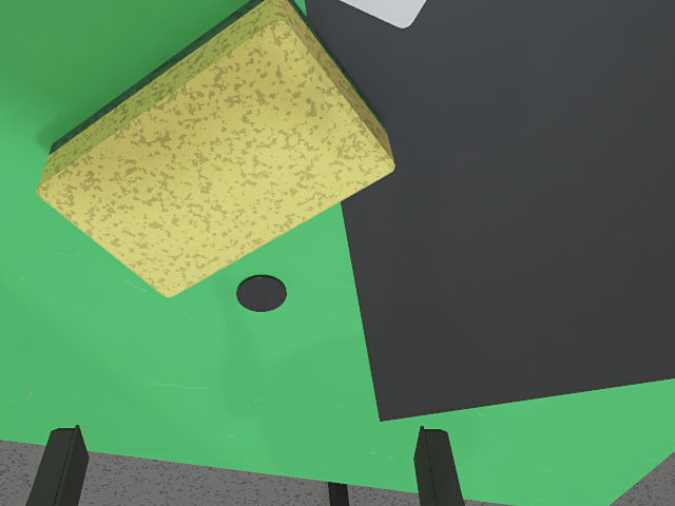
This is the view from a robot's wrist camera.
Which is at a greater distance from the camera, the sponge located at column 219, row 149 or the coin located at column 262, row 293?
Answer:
the coin
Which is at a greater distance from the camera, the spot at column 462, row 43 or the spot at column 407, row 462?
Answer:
the spot at column 407, row 462
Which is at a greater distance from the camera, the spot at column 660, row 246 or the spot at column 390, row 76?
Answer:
the spot at column 660, row 246
